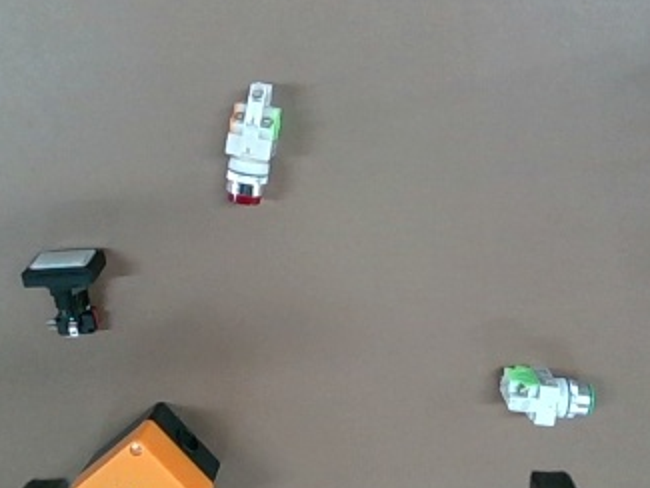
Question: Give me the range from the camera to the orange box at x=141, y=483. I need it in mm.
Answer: about 526 millimetres

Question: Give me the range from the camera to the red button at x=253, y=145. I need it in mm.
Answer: about 513 millimetres

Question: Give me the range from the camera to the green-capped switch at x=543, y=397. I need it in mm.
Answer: about 545 millimetres

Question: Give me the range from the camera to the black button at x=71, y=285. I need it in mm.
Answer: about 534 millimetres

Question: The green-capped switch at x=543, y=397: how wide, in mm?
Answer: about 38 millimetres

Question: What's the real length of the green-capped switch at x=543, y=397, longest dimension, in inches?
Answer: about 2.7 inches

